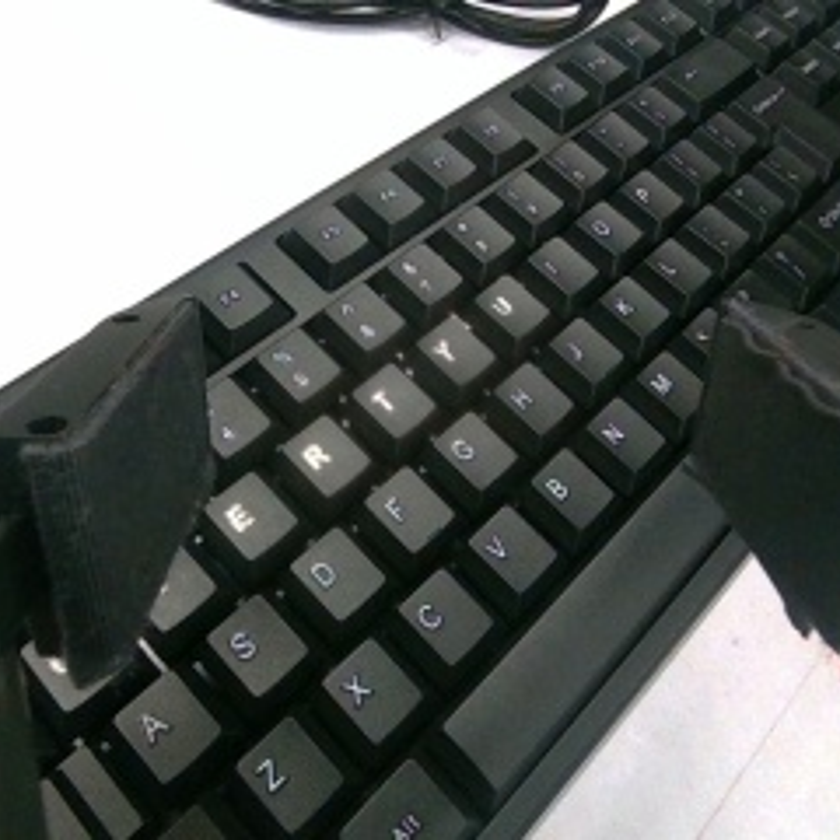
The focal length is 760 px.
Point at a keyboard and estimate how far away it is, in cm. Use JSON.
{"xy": [460, 551], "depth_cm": 14.9}
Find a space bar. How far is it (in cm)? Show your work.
Pixel: (502, 726)
Edge pixels: (550, 610), (612, 667)
Apparent size = sqrt((612 - 550)**2 + (667 - 610)**2) = 84 px
True size ~ 1.5 cm
Distance = focal length * true size / apparent size = 760 * 1.5 / 84 = 13.6 cm
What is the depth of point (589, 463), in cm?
16.1
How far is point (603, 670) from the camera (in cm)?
14.1
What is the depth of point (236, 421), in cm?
15.0
